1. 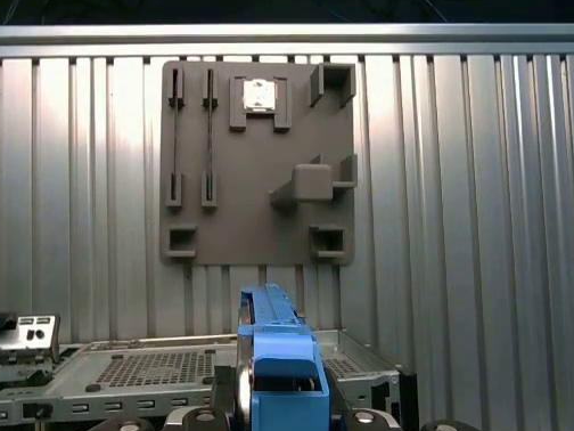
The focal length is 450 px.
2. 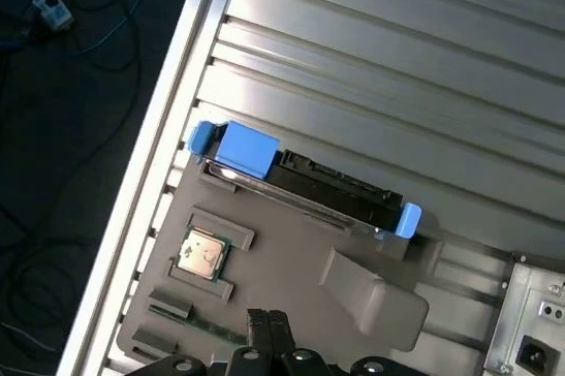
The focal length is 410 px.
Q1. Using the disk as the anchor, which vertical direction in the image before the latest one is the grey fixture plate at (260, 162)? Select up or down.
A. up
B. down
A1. A

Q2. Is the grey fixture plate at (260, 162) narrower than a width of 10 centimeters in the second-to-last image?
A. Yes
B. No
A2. B

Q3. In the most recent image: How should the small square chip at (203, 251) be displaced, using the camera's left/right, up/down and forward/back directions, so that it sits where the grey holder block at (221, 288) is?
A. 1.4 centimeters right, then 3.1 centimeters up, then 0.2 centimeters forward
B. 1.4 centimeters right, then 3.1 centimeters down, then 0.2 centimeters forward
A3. B

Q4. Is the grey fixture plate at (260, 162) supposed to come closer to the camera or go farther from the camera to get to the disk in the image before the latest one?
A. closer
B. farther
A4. A

